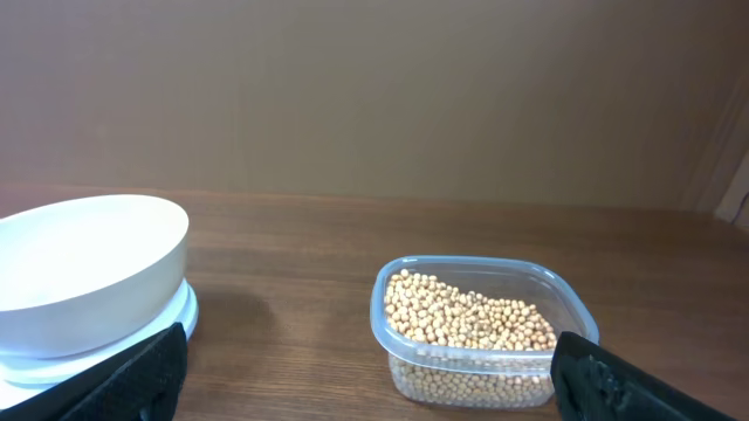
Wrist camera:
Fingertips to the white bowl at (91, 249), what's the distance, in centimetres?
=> 37.8 cm
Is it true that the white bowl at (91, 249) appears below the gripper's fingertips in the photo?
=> no
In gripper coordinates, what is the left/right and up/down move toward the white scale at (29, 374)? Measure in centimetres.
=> left 23.6 cm, down 14.1 cm
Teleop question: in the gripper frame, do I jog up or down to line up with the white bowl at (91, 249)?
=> down
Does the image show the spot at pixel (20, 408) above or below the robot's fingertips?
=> below
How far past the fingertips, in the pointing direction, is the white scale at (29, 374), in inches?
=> 4.6 in
